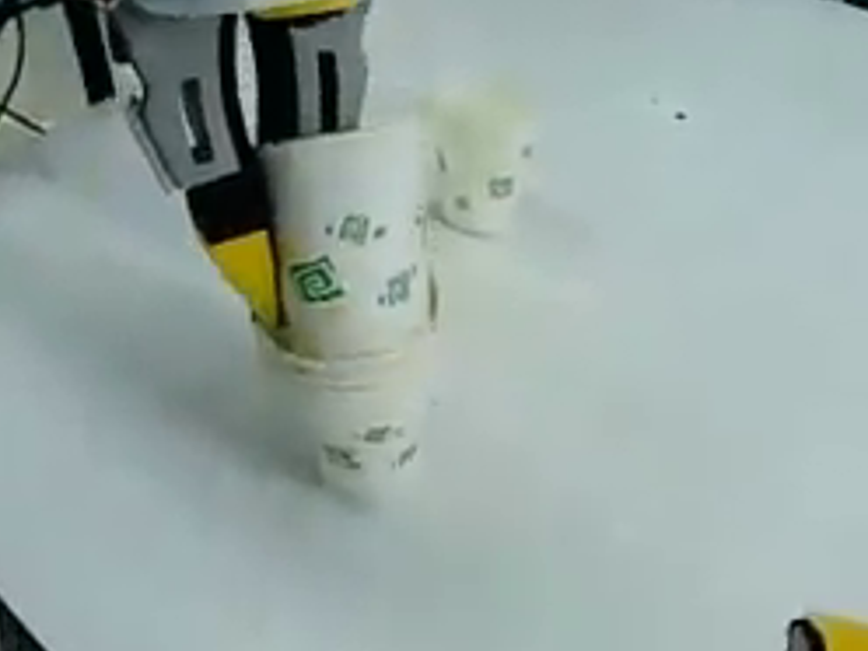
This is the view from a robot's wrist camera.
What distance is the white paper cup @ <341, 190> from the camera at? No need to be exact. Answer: 0.23 m
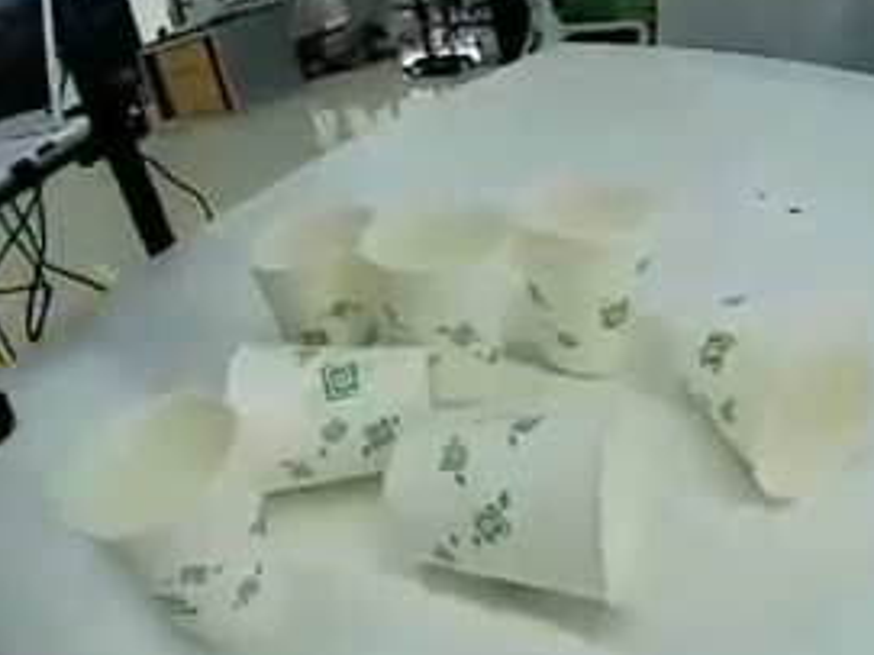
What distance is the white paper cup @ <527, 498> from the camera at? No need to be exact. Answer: 0.21 m
